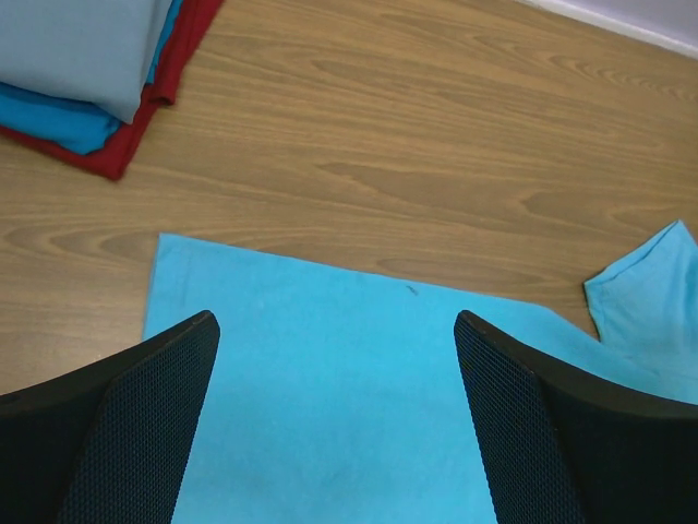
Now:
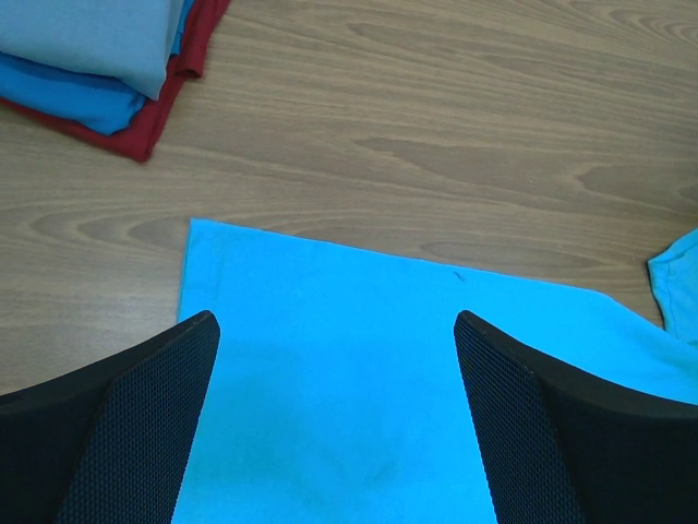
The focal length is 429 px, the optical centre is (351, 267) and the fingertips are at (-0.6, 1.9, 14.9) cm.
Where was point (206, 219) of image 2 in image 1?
[175, 234]
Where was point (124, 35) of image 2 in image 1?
[103, 65]
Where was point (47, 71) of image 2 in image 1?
[28, 95]
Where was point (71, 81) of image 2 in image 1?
[50, 105]
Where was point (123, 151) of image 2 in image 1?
[97, 170]
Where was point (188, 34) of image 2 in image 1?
[162, 66]
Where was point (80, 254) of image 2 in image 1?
[51, 265]
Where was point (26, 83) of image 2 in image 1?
[8, 106]
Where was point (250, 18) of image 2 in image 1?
[221, 52]
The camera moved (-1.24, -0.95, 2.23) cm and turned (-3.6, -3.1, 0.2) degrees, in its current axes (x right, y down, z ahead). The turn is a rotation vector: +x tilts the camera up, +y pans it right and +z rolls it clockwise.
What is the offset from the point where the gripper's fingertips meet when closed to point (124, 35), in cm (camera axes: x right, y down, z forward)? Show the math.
Match in image 1: (103, 65)
Lens distortion: small
Without the rotation = (103, 65) rotated by (3.6, 3.1, -0.2) degrees = (125, 39)
Shift in y = 39 − 35 = 4 px, too small to triangulate
Depth ≈ 22.5 cm
Right of the camera ≈ -12.1 cm
Down from the camera ≈ -12.3 cm
Offset = (right, down, depth) − fingertips = (-12.1, -12.3, 22.5) − (-0.6, 1.9, 14.9) = (-11.5, -14.2, 7.6) cm
Would the fingertips close on that exact spot? no
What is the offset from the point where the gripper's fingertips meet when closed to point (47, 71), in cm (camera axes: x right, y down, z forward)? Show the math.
Match in image 1: (28, 95)
Lens distortion: small
Without the rotation = (28, 95) rotated by (3.6, 3.1, -0.2) degrees = (54, 71)
Shift in x = 54 − 47 = 7 px, too small to triangulate
Depth ≈ 22.8 cm
Right of the camera ≈ -16.4 cm
Down from the camera ≈ -10.6 cm
Offset = (right, down, depth) − fingertips = (-16.4, -10.6, 22.8) − (-0.6, 1.9, 14.9) = (-15.8, -12.5, 7.9) cm
Would the fingertips close on that exact spot? no
